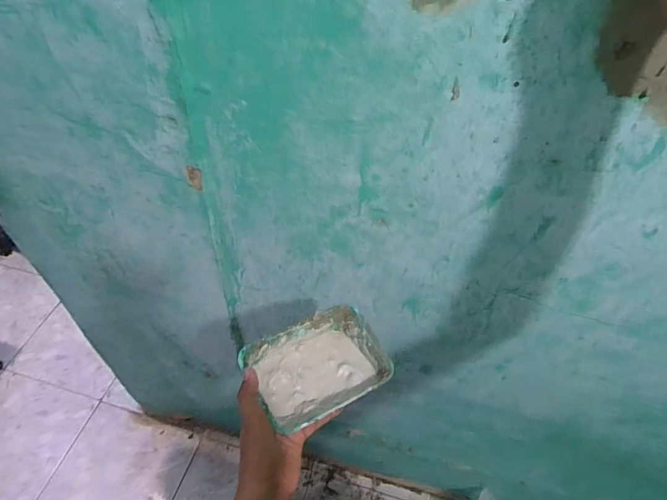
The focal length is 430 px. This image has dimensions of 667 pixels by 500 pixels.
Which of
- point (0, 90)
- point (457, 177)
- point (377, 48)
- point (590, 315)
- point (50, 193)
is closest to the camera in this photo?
point (377, 48)

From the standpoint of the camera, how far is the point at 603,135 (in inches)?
16.03

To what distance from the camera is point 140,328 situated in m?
1.069

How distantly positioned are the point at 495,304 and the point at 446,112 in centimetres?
32.7

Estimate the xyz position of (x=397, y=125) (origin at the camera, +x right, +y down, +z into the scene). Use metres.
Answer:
(0.068, -0.132, 0.456)

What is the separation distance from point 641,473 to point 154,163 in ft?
3.878

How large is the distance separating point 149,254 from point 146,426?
1.026 m

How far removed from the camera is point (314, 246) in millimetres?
640

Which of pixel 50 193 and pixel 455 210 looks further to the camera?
pixel 50 193

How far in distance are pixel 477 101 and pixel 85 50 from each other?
0.417 meters

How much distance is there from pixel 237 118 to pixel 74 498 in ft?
4.924

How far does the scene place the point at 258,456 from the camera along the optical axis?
45.9cm

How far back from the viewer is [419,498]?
1402 millimetres

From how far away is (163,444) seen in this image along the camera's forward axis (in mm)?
1490

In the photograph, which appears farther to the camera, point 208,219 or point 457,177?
point 208,219

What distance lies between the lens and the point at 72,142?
0.579 metres

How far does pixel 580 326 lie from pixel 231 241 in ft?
1.781

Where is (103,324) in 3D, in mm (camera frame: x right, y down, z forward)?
(-584, 190, 1085)

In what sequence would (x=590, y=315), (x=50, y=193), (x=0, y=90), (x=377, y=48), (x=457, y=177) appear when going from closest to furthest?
(x=377, y=48) < (x=457, y=177) < (x=0, y=90) < (x=590, y=315) < (x=50, y=193)

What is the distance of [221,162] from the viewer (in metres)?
0.549

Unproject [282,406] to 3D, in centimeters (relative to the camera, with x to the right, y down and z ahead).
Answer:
(-6.1, 18.8, 51.3)

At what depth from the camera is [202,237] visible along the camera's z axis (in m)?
0.666
